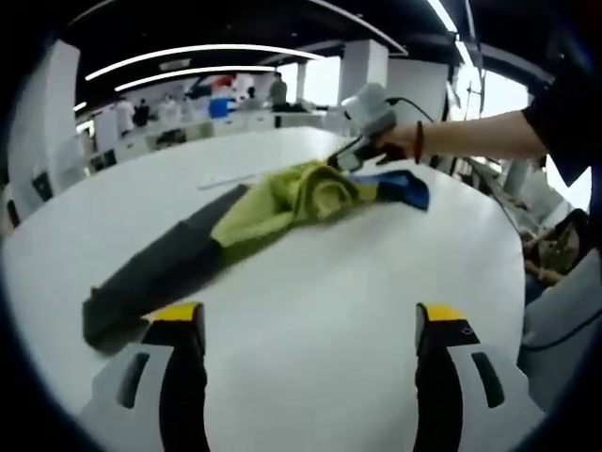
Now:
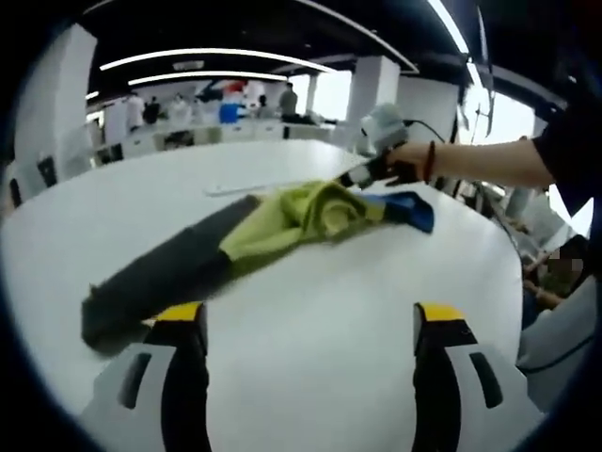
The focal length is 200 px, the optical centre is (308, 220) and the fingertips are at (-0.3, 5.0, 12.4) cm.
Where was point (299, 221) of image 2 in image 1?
[291, 204]
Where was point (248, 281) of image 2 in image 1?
[242, 267]
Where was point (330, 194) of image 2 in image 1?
[321, 176]
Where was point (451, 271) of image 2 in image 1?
[448, 249]
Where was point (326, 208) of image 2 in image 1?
[318, 190]
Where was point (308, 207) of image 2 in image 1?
[299, 190]
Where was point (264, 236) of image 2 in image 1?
[256, 221]
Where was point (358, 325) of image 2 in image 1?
[355, 310]
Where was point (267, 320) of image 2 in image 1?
[262, 306]
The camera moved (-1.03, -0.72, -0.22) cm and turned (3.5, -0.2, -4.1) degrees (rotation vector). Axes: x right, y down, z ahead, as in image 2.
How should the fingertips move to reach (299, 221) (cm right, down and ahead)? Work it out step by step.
Match in image 1: (291, 204)
Lens distortion: small
Corrected for the turn = (291, 204) rotated by (-3.5, 0.2, 4.1) degrees = (293, 215)
Disparity in x = 293 - 299 = -6 px, too small to triangulate
Depth by eye ≈ 28.8 cm
Right of the camera = (x - centre x) · depth / focal length = (299 - 308) · 28.8 / 200 = -1.3 cm
Down from the camera = (y - centre y) · depth / focal length = (221 - 220) · 28.8 / 200 = 0.1 cm
From the fingertips = (right, down, depth) - fingertips = (-1.3, 0.1, 28.8) - (-0.3, 5.0, 12.4) = (-1.0, -4.9, 16.4) cm
Would the fingertips close on that exact spot? no
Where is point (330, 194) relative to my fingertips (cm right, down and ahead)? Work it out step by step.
Match in image 1: (321, 176)
Lens distortion: small
Corrected for the turn = (321, 176) rotated by (-3.5, 0.2, 4.1) degrees = (324, 190)
Disparity in x = 324 - 330 = -6 px, too small to triangulate
Depth by eye ≈ 28.6 cm
Right of the camera = (x - centre x) · depth / focal length = (330 - 308) · 28.6 / 200 = 3.1 cm
Down from the camera = (y - centre y) · depth / focal length = (194 - 220) · 28.6 / 200 = -3.7 cm
From the fingertips = (right, down, depth) - fingertips = (3.1, -3.7, 28.6) - (-0.3, 5.0, 12.4) = (3.4, -8.7, 16.2) cm
Would the fingertips close on that exact spot? no
